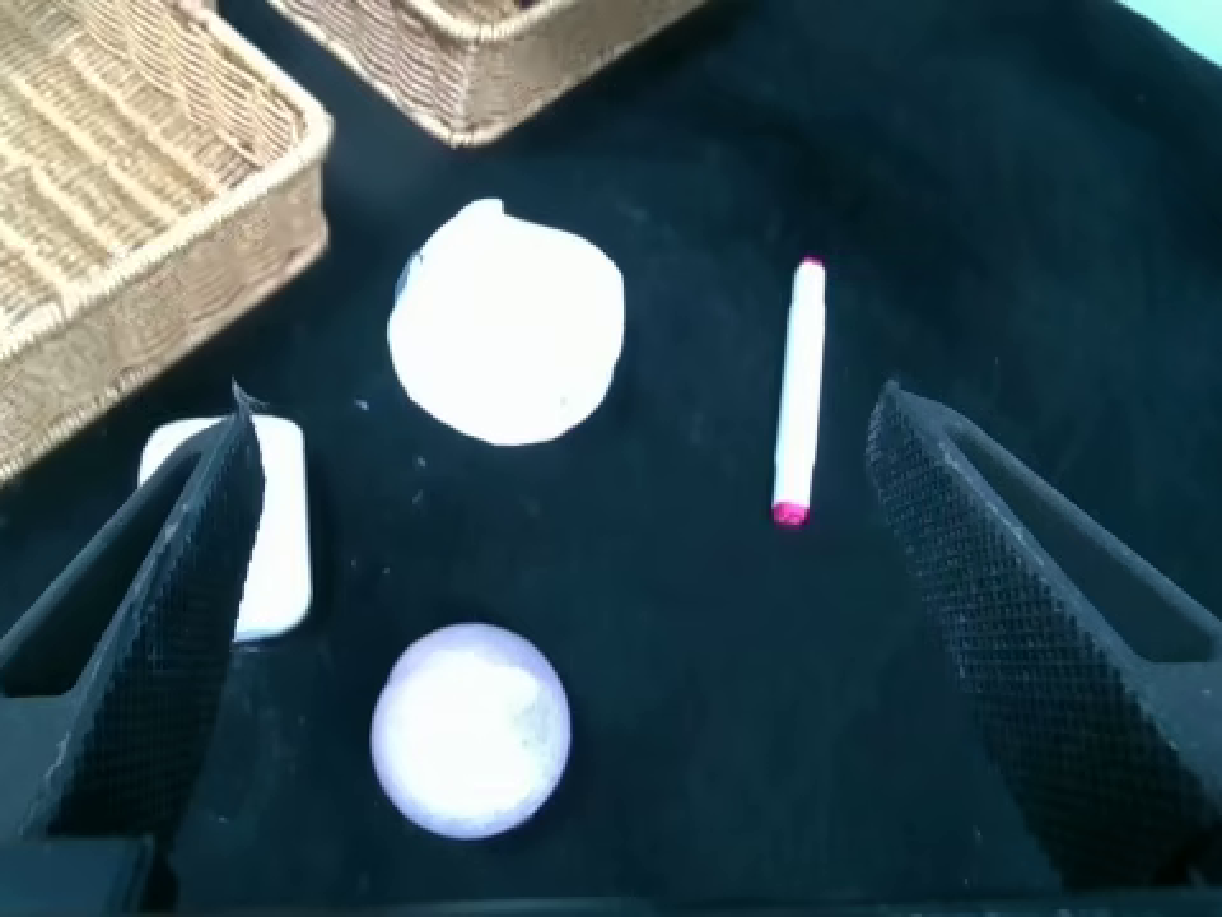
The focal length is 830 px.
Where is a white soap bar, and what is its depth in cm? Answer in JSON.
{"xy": [510, 314], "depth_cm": 35.5}
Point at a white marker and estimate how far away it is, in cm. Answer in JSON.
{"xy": [805, 322], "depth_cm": 41.0}
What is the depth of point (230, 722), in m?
0.29
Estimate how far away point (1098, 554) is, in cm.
8.9
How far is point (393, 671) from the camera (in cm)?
28.0
